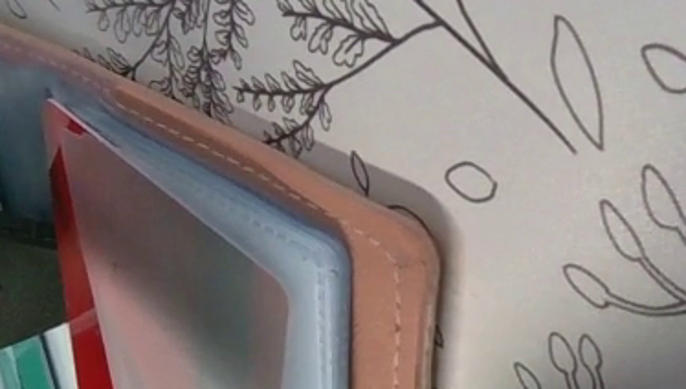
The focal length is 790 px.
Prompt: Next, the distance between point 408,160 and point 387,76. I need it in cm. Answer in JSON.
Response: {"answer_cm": 0.9}

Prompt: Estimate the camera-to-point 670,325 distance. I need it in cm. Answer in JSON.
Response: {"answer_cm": 6.7}

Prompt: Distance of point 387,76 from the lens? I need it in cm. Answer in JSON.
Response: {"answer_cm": 8.3}

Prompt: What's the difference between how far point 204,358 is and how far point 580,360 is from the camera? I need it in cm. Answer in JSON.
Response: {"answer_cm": 4.0}

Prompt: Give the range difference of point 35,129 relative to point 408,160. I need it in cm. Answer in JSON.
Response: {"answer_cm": 4.7}

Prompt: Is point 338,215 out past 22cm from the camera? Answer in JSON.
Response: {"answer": false}

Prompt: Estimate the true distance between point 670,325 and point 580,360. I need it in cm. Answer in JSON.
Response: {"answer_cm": 1.2}

